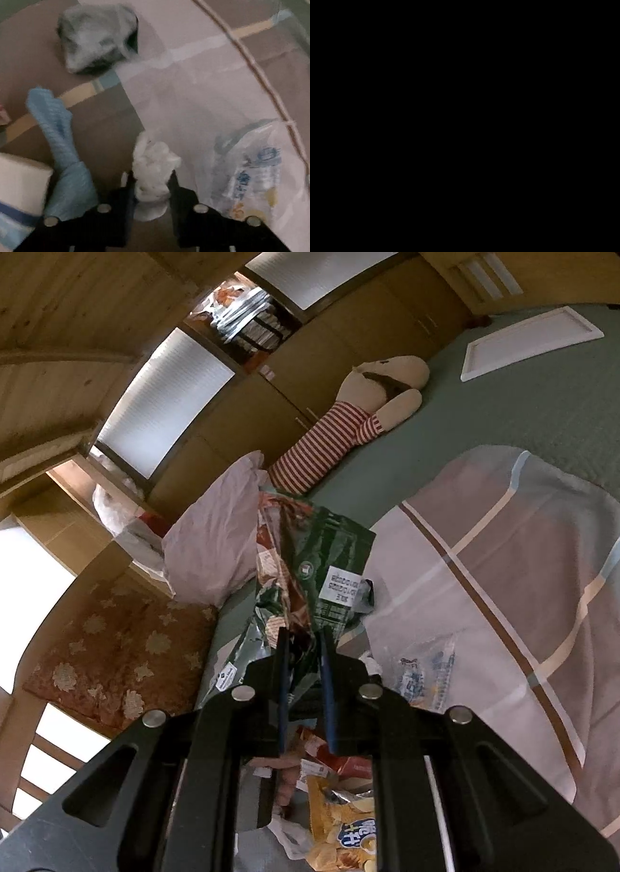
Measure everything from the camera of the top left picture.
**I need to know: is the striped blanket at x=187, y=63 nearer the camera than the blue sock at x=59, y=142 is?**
no

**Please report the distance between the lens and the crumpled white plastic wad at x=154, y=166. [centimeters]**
11.3 centimeters

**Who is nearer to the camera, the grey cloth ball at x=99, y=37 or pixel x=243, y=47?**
the grey cloth ball at x=99, y=37

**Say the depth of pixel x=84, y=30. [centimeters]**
10.6 centimeters

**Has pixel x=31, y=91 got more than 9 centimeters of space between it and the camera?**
yes

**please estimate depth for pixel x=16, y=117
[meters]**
0.125 meters

